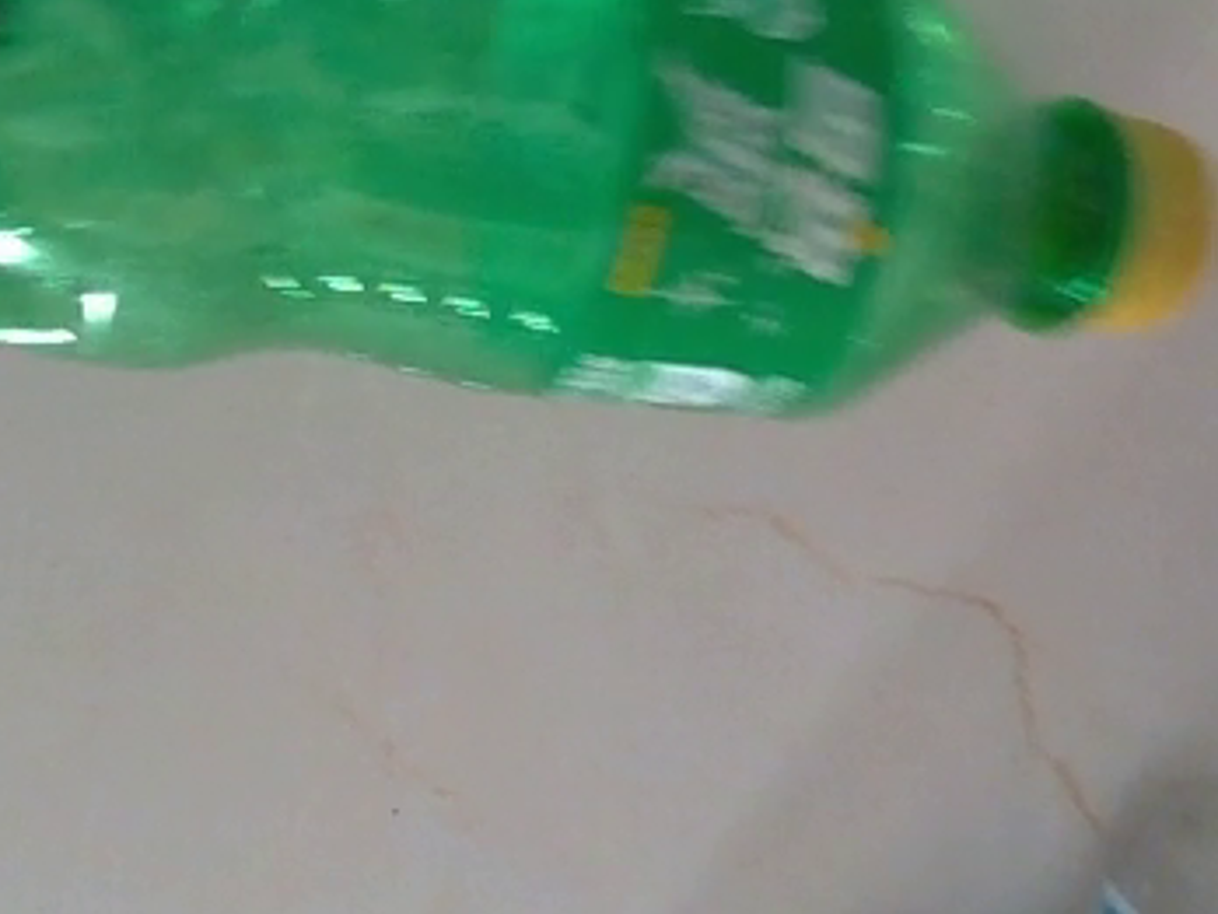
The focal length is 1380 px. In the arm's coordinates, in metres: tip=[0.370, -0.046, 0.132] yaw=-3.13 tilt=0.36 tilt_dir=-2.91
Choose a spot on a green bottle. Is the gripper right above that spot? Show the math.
Green bottle: pixel (484, 124)
Going straight down, the gripper lands at: (321, 308)
Error right in the picture ≈ 0.009 m
Error up in the picture ≈ 0.037 m
Picture right, in the arm's axes = (cos(yaw), sin(yaw)) = (cos(-3.13), sin(-3.13)) = (-1.000, -0.012)
Picture up, in the arm's axes = (-sin(yaw), cos(yaw)) = (0.012, -1.000)
Move = error right · picture right + error up · picture up = 0.009 · (-1.000, -0.012) + 0.037 · (0.012, -1.000) = (-0.009, -0.037) m
Goal = tip + move = (0.370, -0.046) + (-0.009, -0.037) = (0.361, -0.083) m
Length of the move = √((-0.009)² + (-0.037)²) = 0.038 m
Lined up (within 0.02 m)? 0.038 ≥ 0.02, so no
